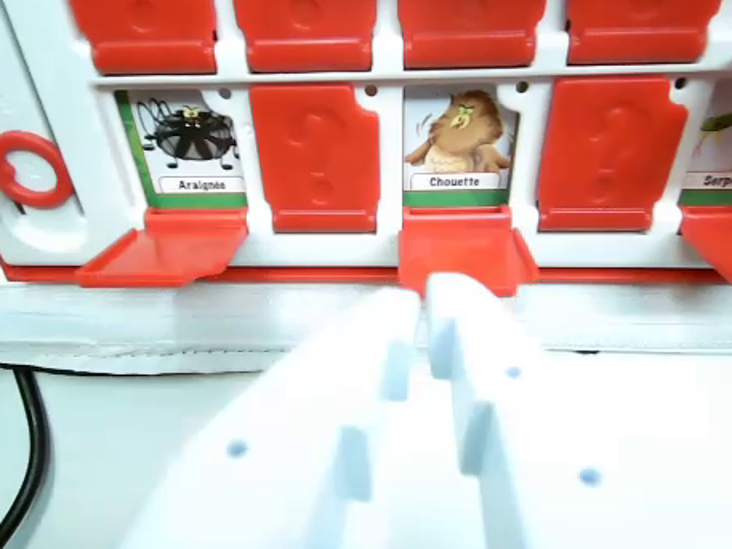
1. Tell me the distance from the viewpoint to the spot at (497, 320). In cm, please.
8.5 centimetres.
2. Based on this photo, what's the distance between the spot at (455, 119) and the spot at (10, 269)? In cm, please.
12.4 centimetres.
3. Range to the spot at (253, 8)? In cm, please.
10.6 centimetres.
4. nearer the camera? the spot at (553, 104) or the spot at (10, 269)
The spot at (553, 104).
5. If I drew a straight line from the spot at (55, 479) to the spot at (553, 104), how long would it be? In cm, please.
16.8 centimetres.
